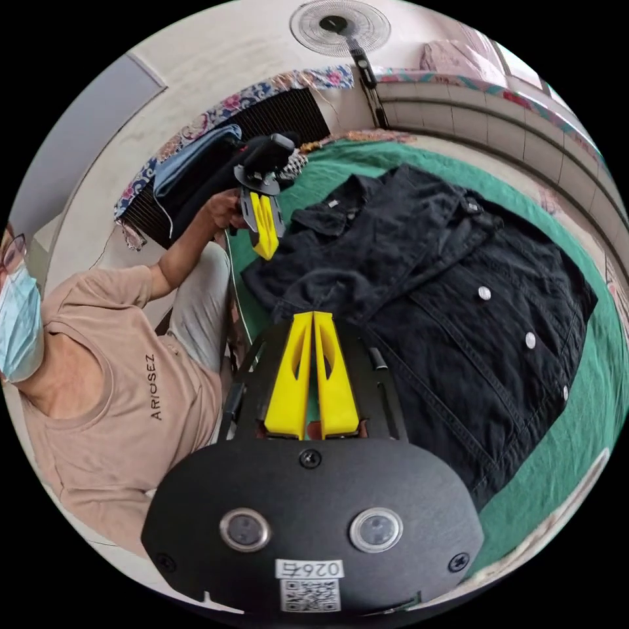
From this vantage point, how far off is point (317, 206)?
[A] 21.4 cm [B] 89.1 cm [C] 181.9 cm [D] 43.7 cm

D

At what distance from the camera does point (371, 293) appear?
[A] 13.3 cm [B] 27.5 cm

B

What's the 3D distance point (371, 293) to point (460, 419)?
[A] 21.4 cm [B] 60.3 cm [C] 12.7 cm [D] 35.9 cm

A

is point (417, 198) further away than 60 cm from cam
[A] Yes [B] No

B

